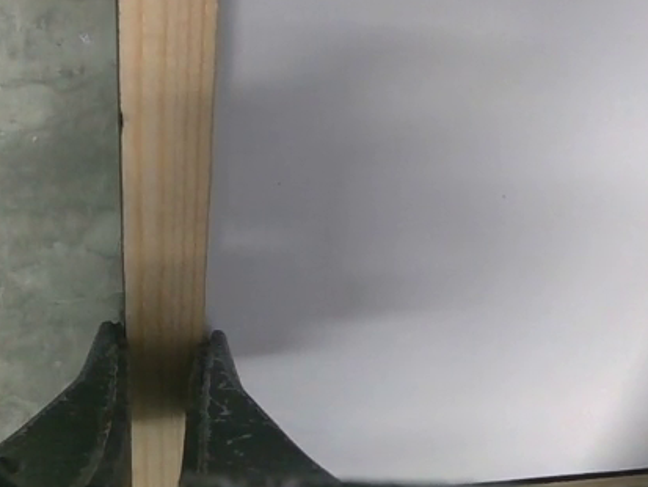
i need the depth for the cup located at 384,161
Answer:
I can't tell, because I don't see any cup.
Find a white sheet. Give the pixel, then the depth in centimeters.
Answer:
545,162, 15.3 cm
